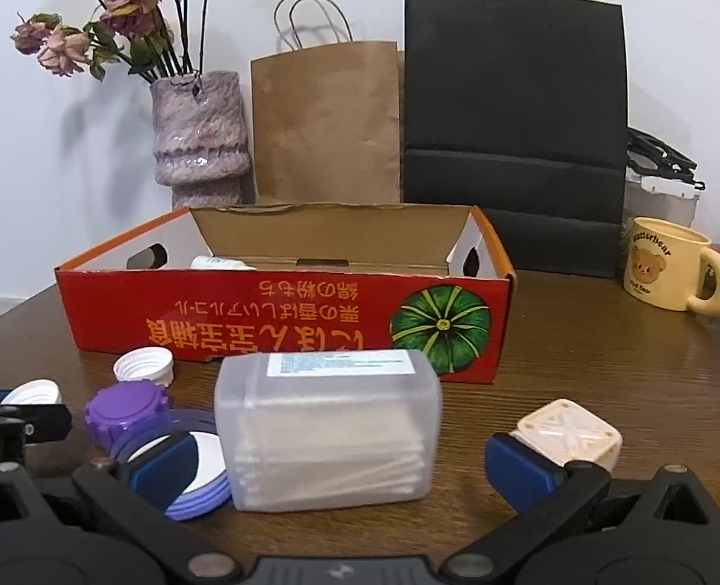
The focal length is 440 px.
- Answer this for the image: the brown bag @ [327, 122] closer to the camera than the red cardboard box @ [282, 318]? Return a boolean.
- false
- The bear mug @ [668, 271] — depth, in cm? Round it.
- Roughly 37 cm.
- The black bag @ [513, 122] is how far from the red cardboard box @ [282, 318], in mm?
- Best guess: 342 mm.
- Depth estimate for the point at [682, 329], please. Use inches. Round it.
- The point at [682, 329] sits about 13 in away.
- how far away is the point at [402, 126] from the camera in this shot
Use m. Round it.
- The depth is 0.52 m.
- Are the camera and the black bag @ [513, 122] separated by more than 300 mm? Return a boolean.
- true
